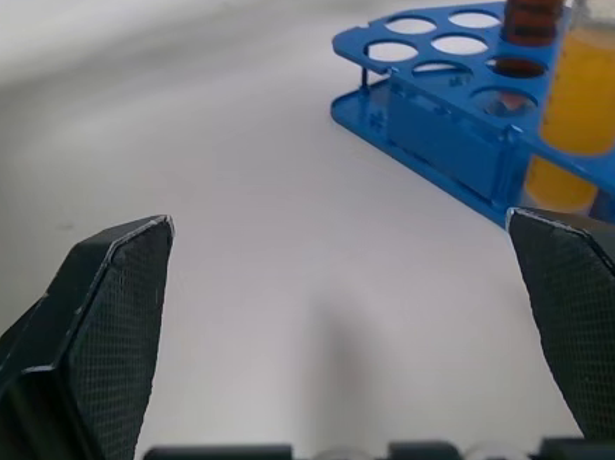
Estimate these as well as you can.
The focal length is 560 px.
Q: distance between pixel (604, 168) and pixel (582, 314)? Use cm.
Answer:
14.2cm.
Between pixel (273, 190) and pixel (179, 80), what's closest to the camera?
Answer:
Pixel (273, 190).
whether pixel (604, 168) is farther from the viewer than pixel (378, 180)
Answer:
Nope.
